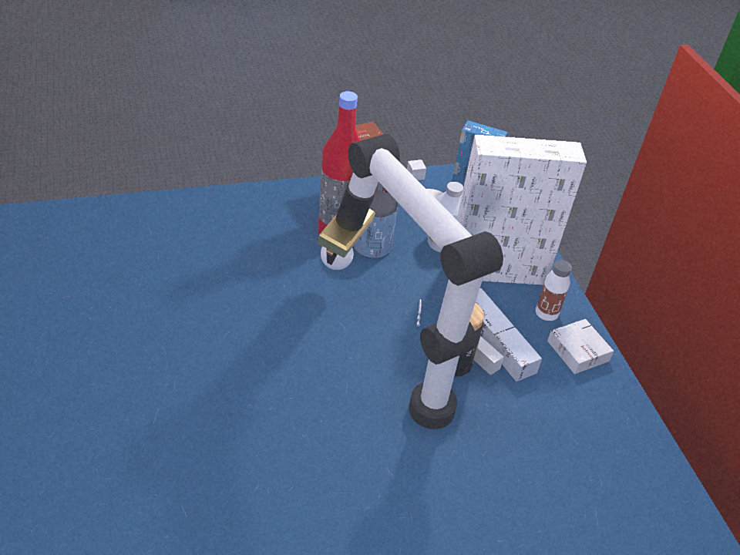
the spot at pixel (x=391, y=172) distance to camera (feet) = 4.0
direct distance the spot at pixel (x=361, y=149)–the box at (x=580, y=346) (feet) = 1.7
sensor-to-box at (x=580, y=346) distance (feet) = 4.7
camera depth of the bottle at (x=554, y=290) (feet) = 4.7
